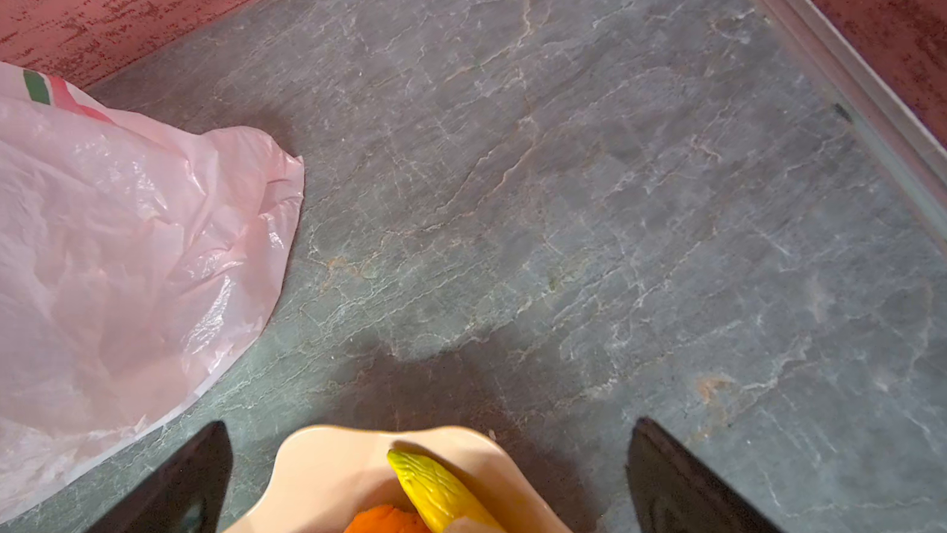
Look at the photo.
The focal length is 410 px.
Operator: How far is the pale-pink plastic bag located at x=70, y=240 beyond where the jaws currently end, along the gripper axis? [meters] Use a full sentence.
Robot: The approach depth from the fingertips to the pale-pink plastic bag located at x=70, y=240 is about 0.121 meters.
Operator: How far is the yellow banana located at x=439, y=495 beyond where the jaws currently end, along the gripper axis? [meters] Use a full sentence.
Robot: The approach depth from the fingertips to the yellow banana located at x=439, y=495 is about 0.057 meters.
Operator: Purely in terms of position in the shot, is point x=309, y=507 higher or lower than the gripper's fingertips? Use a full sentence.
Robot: In the shot, point x=309, y=507 appears lower than the gripper's fingertips.
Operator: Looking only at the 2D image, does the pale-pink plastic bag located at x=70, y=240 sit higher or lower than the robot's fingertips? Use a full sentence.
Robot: In the 2D image, the pale-pink plastic bag located at x=70, y=240 appears higher than the robot's fingertips.
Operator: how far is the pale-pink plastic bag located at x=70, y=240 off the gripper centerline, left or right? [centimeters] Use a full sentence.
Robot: The arm's lateral step to align the jaws with the pale-pink plastic bag located at x=70, y=240 is 17.8 centimeters left.
